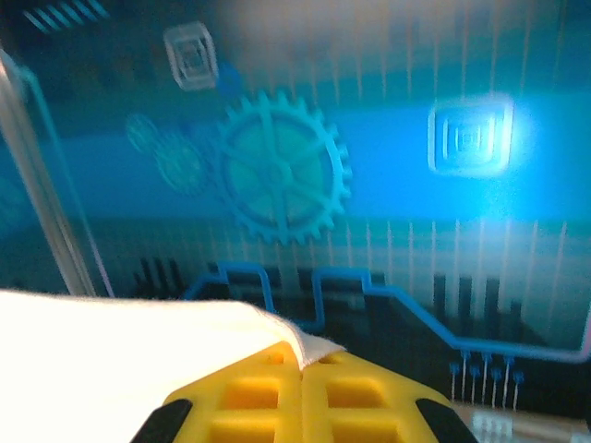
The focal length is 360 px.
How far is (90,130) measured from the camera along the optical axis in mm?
774

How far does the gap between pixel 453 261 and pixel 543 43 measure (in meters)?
0.343

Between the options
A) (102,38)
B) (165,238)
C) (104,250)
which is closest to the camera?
(102,38)

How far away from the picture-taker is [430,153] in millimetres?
570

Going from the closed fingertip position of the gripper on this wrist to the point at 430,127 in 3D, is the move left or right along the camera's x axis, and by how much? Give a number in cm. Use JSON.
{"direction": "right", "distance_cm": 20.5}

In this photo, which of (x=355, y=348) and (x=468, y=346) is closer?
(x=468, y=346)

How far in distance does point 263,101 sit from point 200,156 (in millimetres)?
174

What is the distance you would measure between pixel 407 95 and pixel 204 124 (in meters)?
0.368

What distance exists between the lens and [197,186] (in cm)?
74.3

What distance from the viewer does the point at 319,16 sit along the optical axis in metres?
0.547

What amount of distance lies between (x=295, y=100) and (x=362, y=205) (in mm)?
215

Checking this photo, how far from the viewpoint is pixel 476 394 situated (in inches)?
27.97

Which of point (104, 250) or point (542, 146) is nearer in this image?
point (542, 146)

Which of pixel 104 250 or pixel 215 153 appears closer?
pixel 215 153

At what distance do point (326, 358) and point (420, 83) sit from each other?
1.793ft

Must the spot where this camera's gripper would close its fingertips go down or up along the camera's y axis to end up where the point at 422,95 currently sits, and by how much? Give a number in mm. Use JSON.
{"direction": "up", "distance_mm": 231}

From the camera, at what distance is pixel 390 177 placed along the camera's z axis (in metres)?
0.607

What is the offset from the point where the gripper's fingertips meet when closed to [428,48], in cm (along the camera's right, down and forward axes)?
(18.9, -28.9, 42.3)

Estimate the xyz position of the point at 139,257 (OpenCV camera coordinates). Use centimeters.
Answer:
(-38.2, 8.0, 87.7)

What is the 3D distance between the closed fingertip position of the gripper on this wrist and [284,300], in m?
0.700

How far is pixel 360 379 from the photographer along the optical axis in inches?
2.81

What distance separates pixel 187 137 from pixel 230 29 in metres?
0.212

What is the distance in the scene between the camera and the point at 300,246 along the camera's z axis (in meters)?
0.717

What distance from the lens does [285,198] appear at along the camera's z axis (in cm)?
68.8

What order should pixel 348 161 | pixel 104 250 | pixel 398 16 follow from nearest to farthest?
pixel 398 16
pixel 348 161
pixel 104 250

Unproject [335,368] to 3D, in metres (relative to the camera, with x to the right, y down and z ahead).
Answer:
(0.008, 0.030, 0.074)

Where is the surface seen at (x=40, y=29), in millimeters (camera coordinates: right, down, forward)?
(-510, -390, 711)
